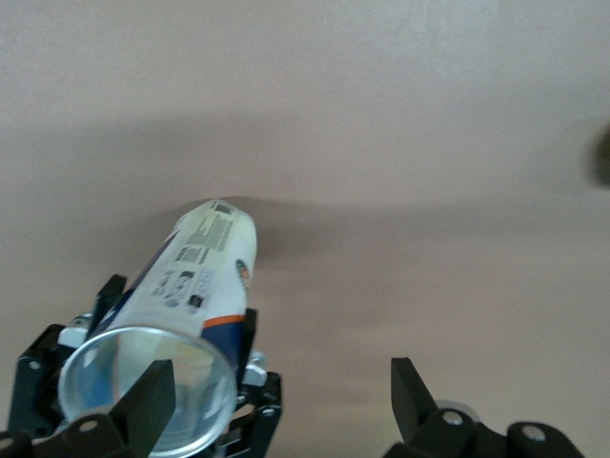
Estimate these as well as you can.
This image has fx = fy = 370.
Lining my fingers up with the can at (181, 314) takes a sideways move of 0.05 metres left.
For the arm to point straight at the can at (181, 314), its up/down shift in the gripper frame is 0.02 metres up.
